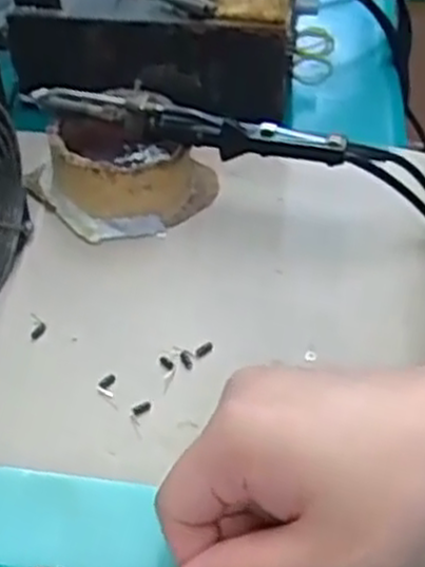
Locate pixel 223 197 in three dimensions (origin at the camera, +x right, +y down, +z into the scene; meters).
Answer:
(0.006, -0.051, 0.502)

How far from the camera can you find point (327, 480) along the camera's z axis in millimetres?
265

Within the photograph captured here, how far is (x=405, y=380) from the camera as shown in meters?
0.291

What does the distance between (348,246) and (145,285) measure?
0.120 meters

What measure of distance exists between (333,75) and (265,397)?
382mm

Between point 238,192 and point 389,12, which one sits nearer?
point 238,192

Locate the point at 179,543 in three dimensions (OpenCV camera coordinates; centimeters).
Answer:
(-1.2, 9.6, 29.1)

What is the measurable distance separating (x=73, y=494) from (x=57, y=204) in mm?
219

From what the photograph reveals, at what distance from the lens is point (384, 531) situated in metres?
0.261

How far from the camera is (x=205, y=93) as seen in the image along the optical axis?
21.60 inches

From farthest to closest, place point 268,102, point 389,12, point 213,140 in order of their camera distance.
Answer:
1. point 389,12
2. point 268,102
3. point 213,140

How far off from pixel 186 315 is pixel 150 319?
0.063 ft

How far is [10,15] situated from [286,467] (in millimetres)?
385

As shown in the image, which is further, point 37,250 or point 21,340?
point 37,250

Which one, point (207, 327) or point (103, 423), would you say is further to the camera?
point (207, 327)

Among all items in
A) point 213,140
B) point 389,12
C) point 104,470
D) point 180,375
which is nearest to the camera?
point 104,470

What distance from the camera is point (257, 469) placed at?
0.268m

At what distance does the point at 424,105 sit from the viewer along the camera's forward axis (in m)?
1.663

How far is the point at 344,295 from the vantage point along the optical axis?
454mm

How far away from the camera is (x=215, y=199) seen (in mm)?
502

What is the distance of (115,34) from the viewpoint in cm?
53.0

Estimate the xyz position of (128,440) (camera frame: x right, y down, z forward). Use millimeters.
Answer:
(-40, 74, 378)

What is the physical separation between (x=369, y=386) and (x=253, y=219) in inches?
8.84
